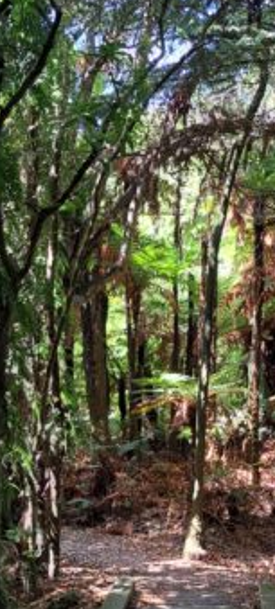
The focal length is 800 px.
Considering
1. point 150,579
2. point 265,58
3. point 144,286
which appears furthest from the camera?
point 144,286

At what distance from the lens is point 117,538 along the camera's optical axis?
1035 centimetres

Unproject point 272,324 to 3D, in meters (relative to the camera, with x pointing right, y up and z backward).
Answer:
(2.64, -0.40, -15.63)

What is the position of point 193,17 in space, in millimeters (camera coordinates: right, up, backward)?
(447, 2201, -6610)

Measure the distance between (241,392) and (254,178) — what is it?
130 inches

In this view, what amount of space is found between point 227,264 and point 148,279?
305 centimetres

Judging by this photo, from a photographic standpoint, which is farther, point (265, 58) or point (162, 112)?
point (162, 112)

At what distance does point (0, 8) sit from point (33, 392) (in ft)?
11.2

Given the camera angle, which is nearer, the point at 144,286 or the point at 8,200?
the point at 8,200

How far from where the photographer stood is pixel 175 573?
8.17m

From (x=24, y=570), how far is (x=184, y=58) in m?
4.56

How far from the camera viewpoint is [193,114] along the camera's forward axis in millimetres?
9362

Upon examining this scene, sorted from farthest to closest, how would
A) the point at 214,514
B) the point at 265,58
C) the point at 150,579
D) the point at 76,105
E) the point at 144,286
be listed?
the point at 144,286 > the point at 214,514 > the point at 150,579 > the point at 265,58 > the point at 76,105

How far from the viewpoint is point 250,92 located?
9.98m

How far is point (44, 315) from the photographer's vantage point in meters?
7.87

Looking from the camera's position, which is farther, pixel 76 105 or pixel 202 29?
pixel 202 29

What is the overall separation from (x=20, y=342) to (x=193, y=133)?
337 centimetres

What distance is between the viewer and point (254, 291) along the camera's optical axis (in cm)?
1210

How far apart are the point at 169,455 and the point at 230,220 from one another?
13.7ft

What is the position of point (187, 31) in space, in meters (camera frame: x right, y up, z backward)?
(0.41, 2.13, -6.72)

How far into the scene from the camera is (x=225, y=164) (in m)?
9.48

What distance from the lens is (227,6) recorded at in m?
5.87

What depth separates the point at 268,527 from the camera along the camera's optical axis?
10.1 m
